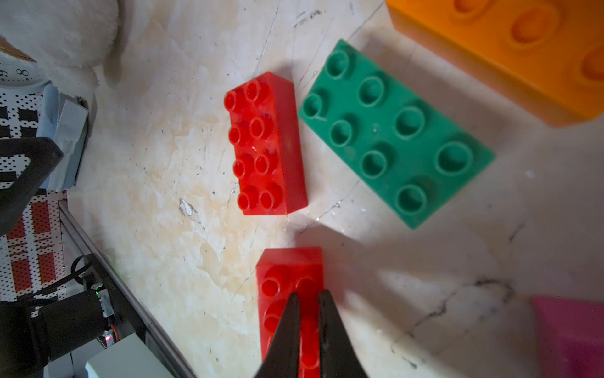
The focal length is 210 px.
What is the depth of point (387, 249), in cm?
9.9
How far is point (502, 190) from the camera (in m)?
0.076
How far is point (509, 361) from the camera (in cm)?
8.0
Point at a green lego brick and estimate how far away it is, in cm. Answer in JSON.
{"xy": [405, 148], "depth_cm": 7.2}
